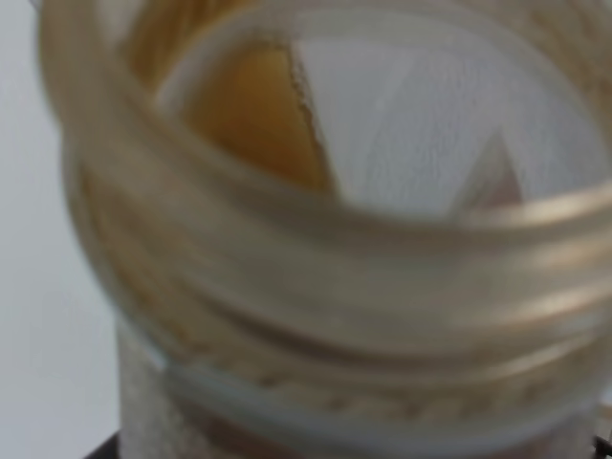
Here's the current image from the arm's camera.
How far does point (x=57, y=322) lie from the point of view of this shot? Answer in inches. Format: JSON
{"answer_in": 10.5}
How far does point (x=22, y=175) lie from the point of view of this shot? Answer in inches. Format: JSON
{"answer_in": 9.0}
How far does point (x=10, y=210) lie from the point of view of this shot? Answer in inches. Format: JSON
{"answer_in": 8.9}
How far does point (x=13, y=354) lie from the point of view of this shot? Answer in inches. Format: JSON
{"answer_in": 9.7}
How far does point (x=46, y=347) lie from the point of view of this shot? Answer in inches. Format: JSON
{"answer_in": 10.3}
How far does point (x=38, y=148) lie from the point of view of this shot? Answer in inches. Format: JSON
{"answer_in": 9.2}
